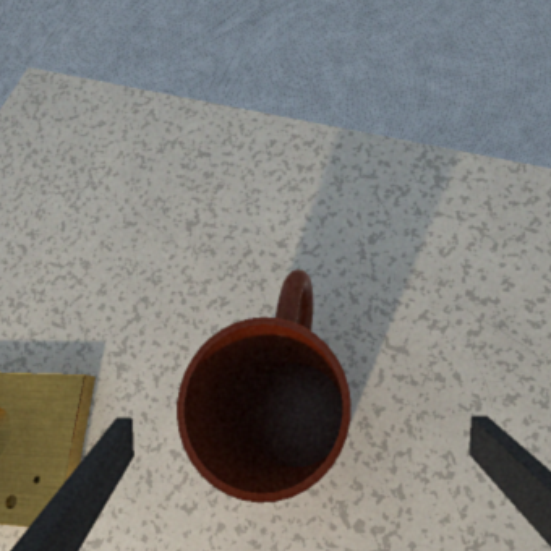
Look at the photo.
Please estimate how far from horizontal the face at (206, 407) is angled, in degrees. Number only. 90
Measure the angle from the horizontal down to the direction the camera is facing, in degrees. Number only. 68
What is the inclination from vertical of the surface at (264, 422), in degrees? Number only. 90
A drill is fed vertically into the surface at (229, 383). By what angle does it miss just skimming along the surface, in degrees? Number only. 0
